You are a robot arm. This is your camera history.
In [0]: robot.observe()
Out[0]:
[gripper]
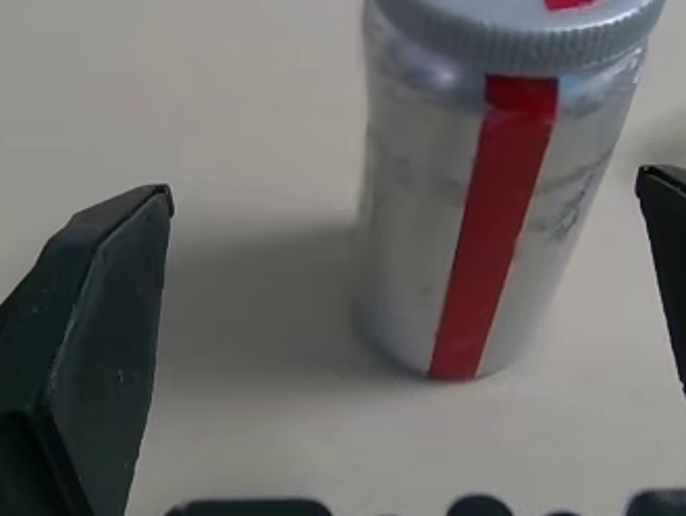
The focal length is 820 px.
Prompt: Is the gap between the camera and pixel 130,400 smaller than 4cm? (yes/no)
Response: no

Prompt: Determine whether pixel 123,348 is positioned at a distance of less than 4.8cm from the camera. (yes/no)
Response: no

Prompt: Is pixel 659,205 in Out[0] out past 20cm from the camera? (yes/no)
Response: no

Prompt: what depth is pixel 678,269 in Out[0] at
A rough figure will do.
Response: Pixel 678,269 in Out[0] sits about 11cm away.

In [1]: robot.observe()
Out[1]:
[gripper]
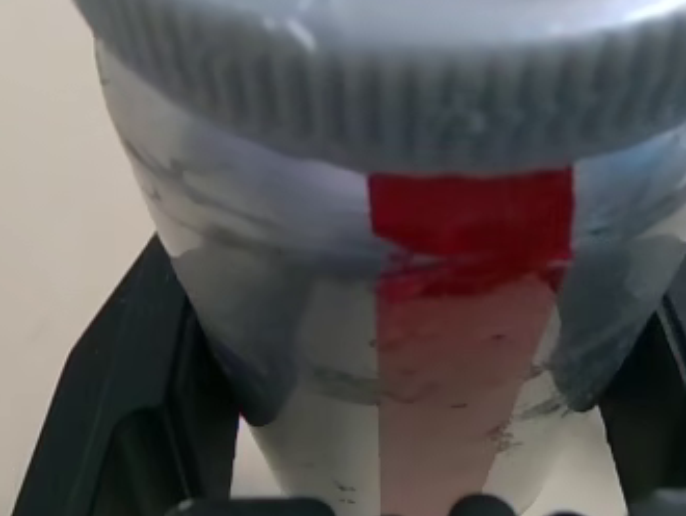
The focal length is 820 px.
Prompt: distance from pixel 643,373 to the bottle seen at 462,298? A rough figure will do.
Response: Looks like 4cm.

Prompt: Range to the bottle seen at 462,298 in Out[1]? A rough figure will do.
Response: Maybe 6cm.

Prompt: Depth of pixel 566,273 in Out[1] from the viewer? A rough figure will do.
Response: Looks like 6cm.

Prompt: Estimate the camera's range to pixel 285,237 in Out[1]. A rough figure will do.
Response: The camera is 6cm from pixel 285,237 in Out[1].

